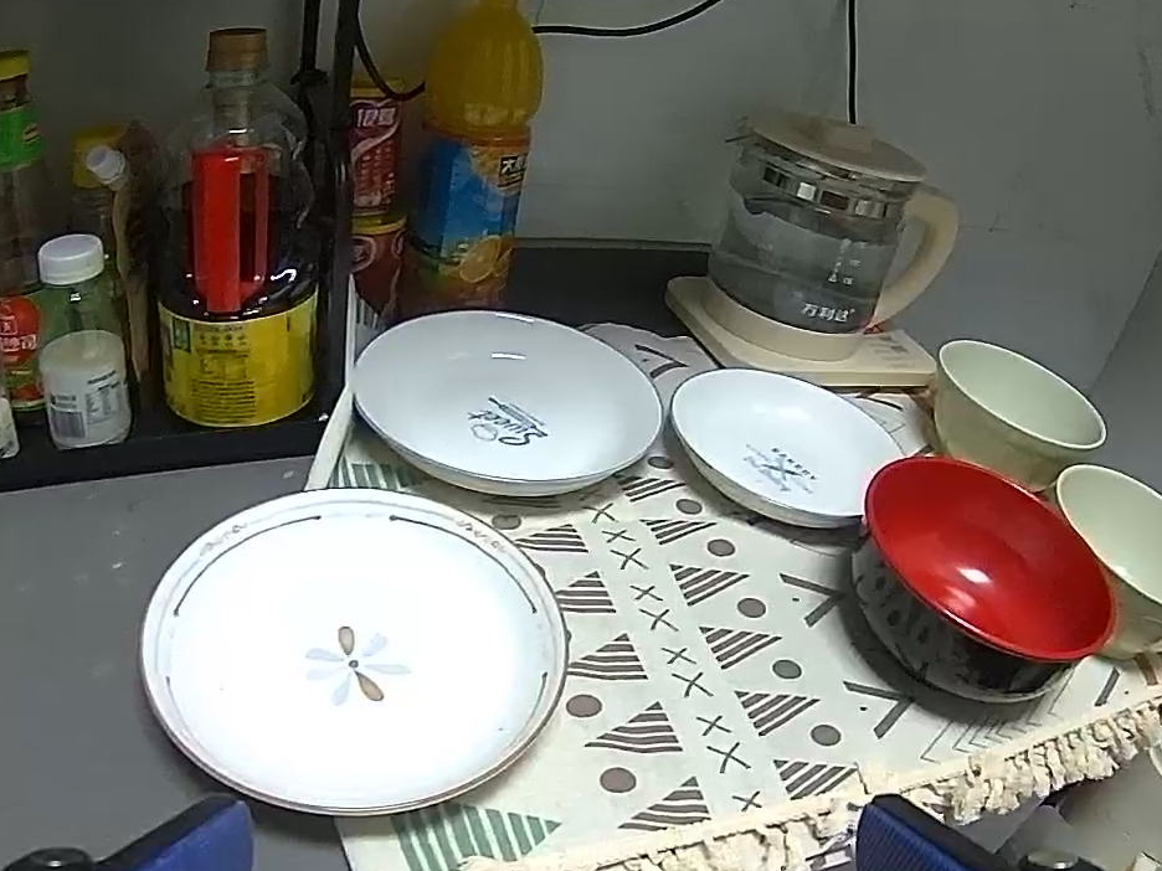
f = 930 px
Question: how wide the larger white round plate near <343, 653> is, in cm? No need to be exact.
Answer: 20 cm

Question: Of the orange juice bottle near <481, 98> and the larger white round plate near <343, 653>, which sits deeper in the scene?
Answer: the orange juice bottle

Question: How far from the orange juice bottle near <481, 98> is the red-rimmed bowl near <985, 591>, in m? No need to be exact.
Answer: 0.46 m

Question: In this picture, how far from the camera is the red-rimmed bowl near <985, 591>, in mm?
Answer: 537 mm

